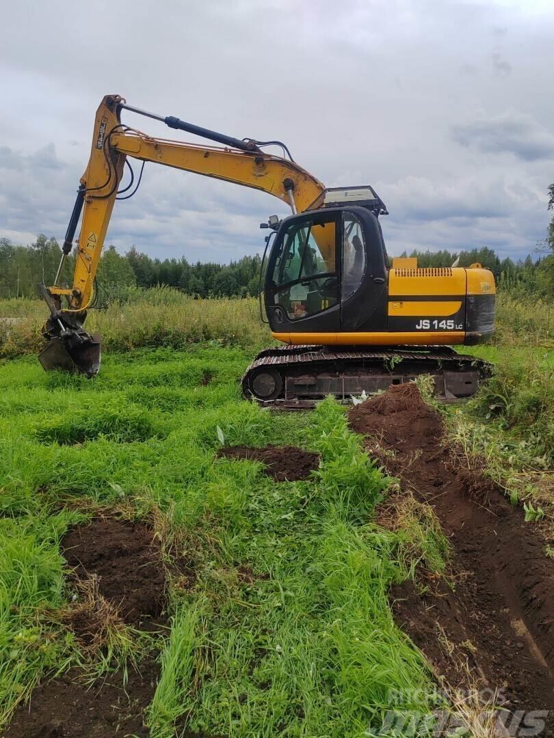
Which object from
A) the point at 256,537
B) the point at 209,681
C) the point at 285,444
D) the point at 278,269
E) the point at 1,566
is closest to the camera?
the point at 209,681

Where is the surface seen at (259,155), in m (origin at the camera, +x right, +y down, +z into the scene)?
(-0.26, -3.23, 7.49)

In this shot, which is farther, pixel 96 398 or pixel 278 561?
pixel 96 398

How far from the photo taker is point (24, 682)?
2.12 meters

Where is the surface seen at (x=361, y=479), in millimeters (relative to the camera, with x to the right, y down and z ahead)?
(593, 775, 3479)

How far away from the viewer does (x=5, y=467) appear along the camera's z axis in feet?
12.1

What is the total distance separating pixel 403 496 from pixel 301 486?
2.54 ft

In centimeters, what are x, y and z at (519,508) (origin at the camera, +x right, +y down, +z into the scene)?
(164, 95, 336)

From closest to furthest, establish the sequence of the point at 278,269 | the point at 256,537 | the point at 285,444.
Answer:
the point at 256,537 → the point at 285,444 → the point at 278,269

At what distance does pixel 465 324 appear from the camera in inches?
270

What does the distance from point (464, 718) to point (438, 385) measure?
565 cm

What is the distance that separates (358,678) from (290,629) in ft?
1.61

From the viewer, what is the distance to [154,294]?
51.0ft

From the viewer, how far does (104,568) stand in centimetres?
280

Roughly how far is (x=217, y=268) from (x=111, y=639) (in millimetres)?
40324

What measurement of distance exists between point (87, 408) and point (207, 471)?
83.2 inches

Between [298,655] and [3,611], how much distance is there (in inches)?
56.3

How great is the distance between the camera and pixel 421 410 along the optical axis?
209 inches

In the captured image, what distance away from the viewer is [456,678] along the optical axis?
210cm

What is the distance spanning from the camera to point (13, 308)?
695 inches

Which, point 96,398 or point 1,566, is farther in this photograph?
point 96,398

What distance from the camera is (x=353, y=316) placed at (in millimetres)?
6891

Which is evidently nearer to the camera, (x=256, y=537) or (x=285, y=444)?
(x=256, y=537)
